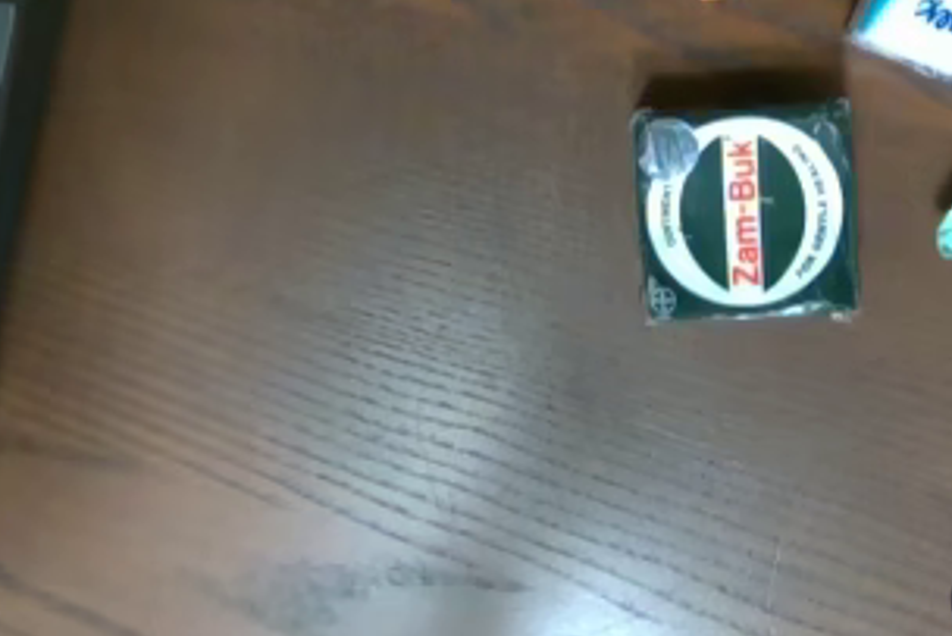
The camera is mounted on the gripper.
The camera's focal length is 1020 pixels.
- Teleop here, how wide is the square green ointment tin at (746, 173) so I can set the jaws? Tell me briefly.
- Just about 60 millimeters.
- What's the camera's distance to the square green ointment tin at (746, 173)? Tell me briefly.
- It's about 293 millimeters away.
